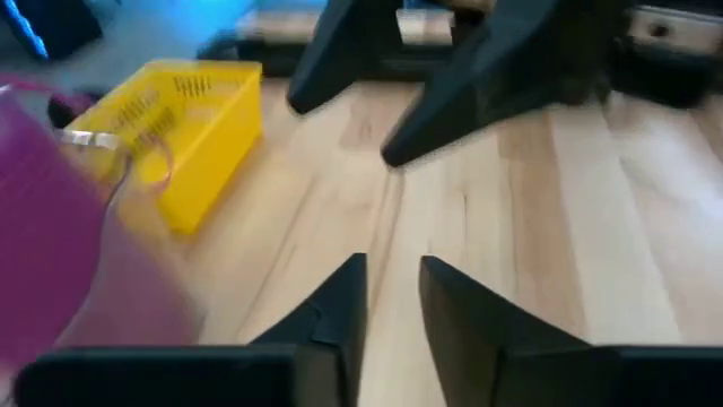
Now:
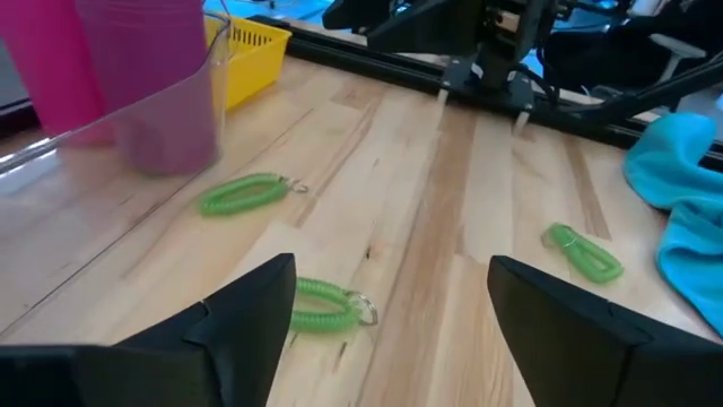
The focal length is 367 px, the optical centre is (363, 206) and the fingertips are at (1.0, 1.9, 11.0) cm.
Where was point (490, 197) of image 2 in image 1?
[621, 276]
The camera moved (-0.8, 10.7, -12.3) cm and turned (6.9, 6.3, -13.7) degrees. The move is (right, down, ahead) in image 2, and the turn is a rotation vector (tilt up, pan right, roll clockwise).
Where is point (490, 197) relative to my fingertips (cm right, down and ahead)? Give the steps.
Match in image 1: (621, 276)
Lens distortion: small
With the camera's turn undone = (621, 276) rotated by (-6.9, -6.3, 13.7) degrees = (546, 370)
Shift in y = 370 - 197 = 173 px
Pixels from centre = 370 - 206 = 164 px
Depth = (focal length * move down - pixels from centre * move ahead) / shift = (367 * 10.7 - 164 * (-12.3)) / 173 = (3926.9 - (-2017.2)) / 173 = 5944.1 / 173 = 34.4 cm
Right of the camera = (x - centre x) * depth / focal length = (490 - 363) * 34.4 / 367 = 11.9 cm
Down from the camera = (y - centre y) * depth / focal length = (197 - 206) * 34.4 / 367 = -0.8 cm
Offset = (right, down, depth) - fingertips = (11.9, -0.8, 34.4) - (1.0, 1.9, 11.0) = (10.9, -2.7, 23.4) cm
Between the fingers? no
